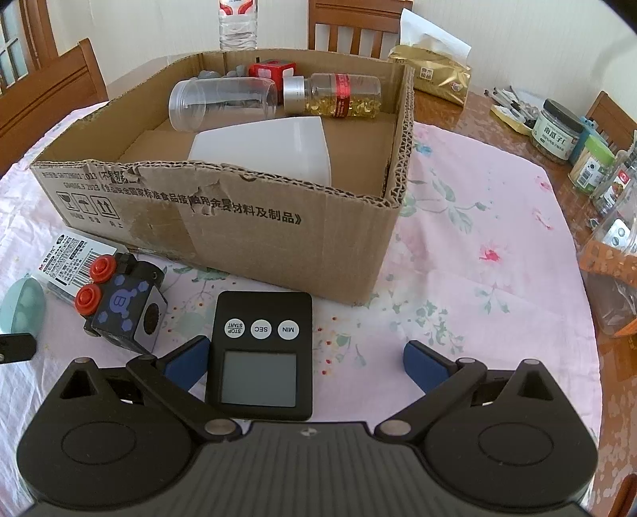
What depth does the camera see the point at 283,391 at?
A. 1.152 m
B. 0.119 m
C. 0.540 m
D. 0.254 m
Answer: B. 0.119 m
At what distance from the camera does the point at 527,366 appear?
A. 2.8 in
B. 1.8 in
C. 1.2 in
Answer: A. 2.8 in
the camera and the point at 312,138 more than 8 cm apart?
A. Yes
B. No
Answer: A. Yes
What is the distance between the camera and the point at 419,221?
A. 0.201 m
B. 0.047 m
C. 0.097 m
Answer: A. 0.201 m
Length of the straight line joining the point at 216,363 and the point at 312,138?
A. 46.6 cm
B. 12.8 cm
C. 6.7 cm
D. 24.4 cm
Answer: B. 12.8 cm
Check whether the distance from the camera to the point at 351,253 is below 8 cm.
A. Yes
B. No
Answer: B. No
